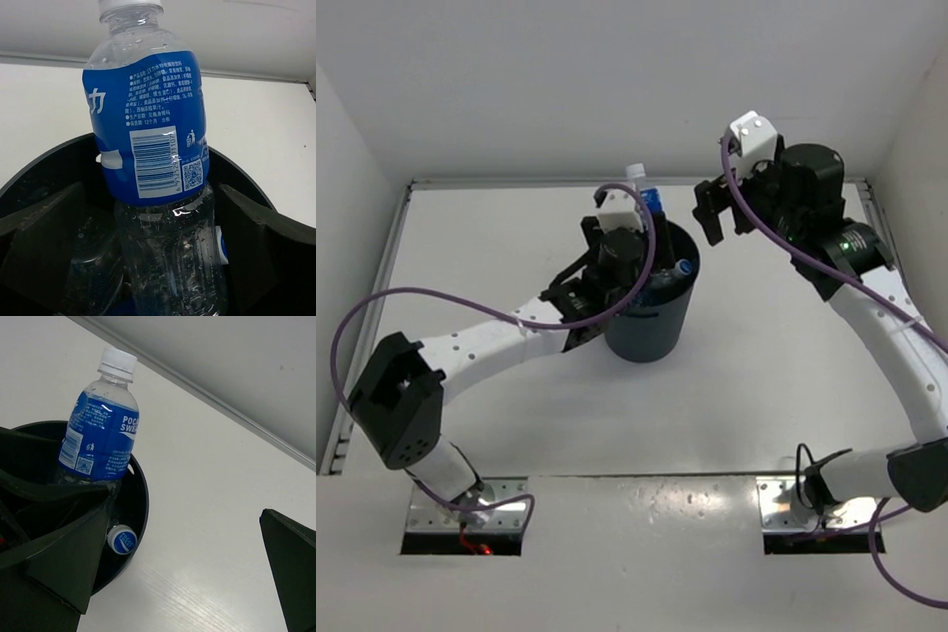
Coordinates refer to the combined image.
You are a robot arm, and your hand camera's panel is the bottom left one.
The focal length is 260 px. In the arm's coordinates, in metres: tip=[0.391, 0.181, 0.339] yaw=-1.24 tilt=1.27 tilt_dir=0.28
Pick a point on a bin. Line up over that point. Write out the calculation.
Bin: pixel (140, 494)
Going straight down, the gripper lands at: (155, 567)
Offset right in the image ≈ -0.028 m
Offset up in the image ≈ 0.059 m
Image right, in the arm's axes = (cos(yaw), sin(yaw)) = (cos(-1.24), sin(-1.24)) = (0.325, -0.946)
Image up, in the arm's axes = (-sin(yaw), cos(yaw)) = (0.946, 0.325)
Move = offset right * image right + offset up * image up = -0.028 * (0.325, -0.946) + 0.059 * (0.946, 0.325) = (0.047, 0.046) m
Target = tip + move = (0.391, 0.181) + (0.047, 0.046) = (0.438, 0.227) m
Distance to move = sqrt(0.047^2 + 0.046^2) = 0.066 m
Lined up before the move (within 0.02 m)? 0.066 >= 0.02, so no
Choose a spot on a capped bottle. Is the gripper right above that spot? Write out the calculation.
Capped bottle: pixel (122, 540)
Going straight down, the gripper lands at: (155, 567)
Offset right in the image ≈ -0.044 m
Offset up in the image ≈ 0.012 m
Image right, in the arm's axes = (cos(yaw), sin(yaw)) = (cos(-1.24), sin(-1.24)) = (0.325, -0.946)
Image up, in the arm's axes = (-sin(yaw), cos(yaw)) = (0.946, 0.325)
Move = offset right * image right + offset up * image up = -0.044 * (0.325, -0.946) + 0.012 * (0.946, 0.325) = (-0.003, 0.046) m
Target = tip + move = (0.391, 0.181) + (-0.003, 0.046) = (0.388, 0.227) m
Distance to move = sqrt((-0.003)^2 + 0.046^2) = 0.046 m
Lined up (within 0.02 m)? 0.046 >= 0.02, so no
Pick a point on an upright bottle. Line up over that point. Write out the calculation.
Upright bottle: pixel (100, 441)
Going straight down, the gripper lands at: (155, 567)
Offset right in the image ≈ -0.063 m
Offset up in the image ≈ 0.079 m
Image right, in the arm's axes = (cos(yaw), sin(yaw)) = (cos(-1.24), sin(-1.24)) = (0.325, -0.946)
Image up, in the arm's axes = (-sin(yaw), cos(yaw)) = (0.946, 0.325)
Move = offset right * image right + offset up * image up = -0.063 * (0.325, -0.946) + 0.079 * (0.946, 0.325) = (0.054, 0.085) m
Target = tip + move = (0.391, 0.181) + (0.054, 0.085) = (0.445, 0.266) m
Distance to move = sqrt(0.054^2 + 0.085^2) = 0.101 m
Lined up before the move (within 0.02 m)? 0.101 >= 0.02, so no
